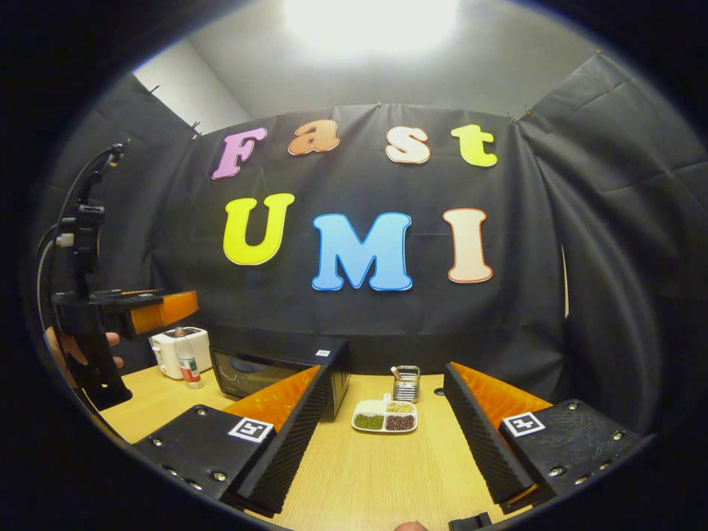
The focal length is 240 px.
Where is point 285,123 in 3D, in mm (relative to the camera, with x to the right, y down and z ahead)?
(-352, -773, 914)

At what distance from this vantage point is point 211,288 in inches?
32.86

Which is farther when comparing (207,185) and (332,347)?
(207,185)

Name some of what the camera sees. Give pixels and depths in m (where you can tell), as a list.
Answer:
- small bottle [186,364]
- oven [276,372]: 0.455 m
- wooden table [380,479]
- small wire rack [407,383]

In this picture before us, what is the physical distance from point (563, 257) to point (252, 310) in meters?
1.16

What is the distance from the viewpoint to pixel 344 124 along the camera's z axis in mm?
858

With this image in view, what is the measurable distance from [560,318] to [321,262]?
0.87 m

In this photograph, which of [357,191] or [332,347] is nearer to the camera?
[332,347]

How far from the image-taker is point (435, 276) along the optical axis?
704mm

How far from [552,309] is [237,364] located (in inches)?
38.58

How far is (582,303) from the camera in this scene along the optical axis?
0.49 metres

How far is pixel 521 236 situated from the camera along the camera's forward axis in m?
0.67

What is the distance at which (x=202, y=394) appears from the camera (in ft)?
1.56

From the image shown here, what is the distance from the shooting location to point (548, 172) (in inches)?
24.58

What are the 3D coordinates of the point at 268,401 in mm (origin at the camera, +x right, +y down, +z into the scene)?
(-47, 79, 98)

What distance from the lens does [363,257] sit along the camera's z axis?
2.433 feet

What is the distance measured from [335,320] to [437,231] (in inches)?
18.26

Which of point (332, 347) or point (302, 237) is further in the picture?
point (302, 237)
